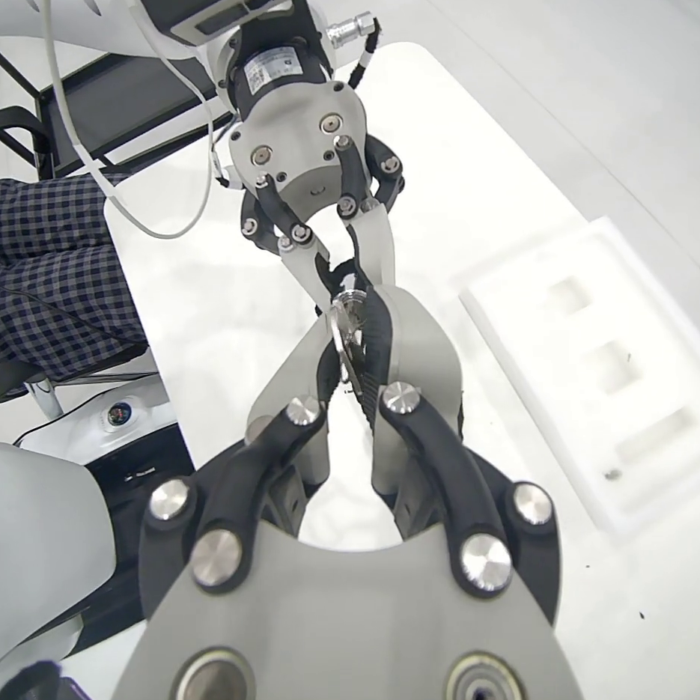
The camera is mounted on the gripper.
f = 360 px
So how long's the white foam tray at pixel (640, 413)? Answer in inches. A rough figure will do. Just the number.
12
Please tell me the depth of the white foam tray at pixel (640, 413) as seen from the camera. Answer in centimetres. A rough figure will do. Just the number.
38
